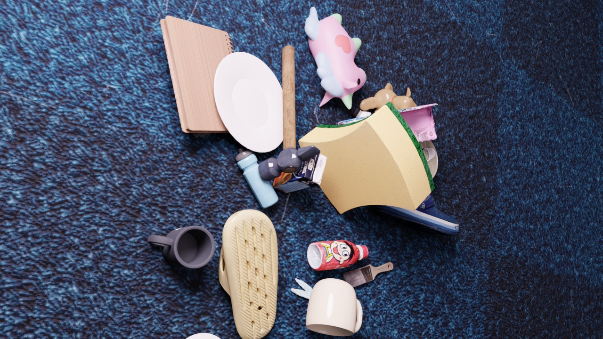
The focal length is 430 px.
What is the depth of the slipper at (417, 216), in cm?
105.6
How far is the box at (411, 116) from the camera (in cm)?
97.5
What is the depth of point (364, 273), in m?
0.994
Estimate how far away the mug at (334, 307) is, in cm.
87.3
